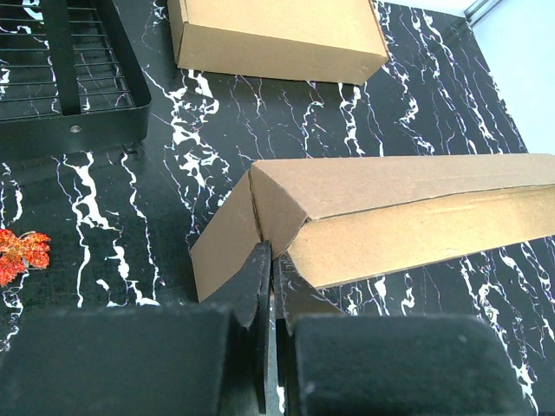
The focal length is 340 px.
> Estimate the camera's range to the spot at pixel [51, 209]. Measure in centimetres. No need to be exact. Digits only.
28
> From where this photo was taken, how far away is the spot at pixel [395, 303]? Measure in centimetres. No need to be exact. Digits only.
39
> What's the camera's distance to the spot at pixel [331, 176]? Measure in centimetres. No need to be exact. Digits only.
15
> distance the spot at pixel [187, 79] and the spot at pixel [331, 176]
Measure in centimetres. No need to be exact. Digits only.
29
> What distance separates the spot at pixel [187, 79] from the camera? Measure in centimetres. No need to be exact. Digits only.
37
